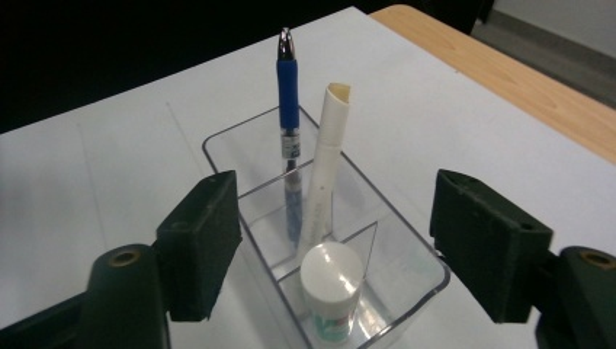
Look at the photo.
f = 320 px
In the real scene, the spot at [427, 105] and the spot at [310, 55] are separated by 159 mm, point to point.
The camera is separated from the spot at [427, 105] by 327 mm.
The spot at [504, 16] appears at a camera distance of 1509 mm.
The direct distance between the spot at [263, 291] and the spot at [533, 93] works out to 362 mm.
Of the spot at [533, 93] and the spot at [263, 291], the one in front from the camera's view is the spot at [263, 291].
